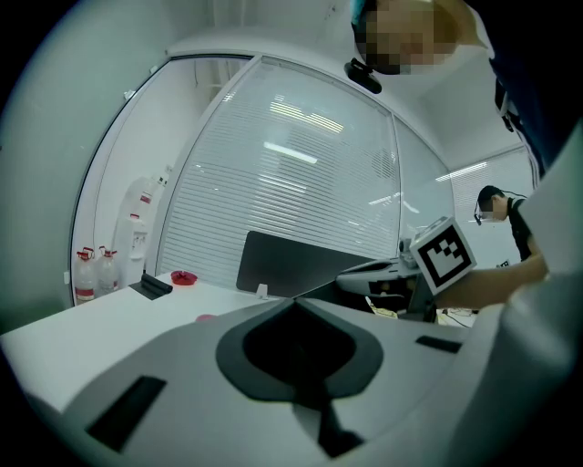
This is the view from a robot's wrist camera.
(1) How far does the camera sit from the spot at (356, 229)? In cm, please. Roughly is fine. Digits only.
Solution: 66
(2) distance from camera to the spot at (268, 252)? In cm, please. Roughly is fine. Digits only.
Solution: 52
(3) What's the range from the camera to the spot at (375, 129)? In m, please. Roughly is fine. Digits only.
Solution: 0.80
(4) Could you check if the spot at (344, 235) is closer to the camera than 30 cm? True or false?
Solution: false
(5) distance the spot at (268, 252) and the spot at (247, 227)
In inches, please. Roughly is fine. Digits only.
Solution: 5
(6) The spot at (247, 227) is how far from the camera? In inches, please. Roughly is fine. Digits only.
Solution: 21
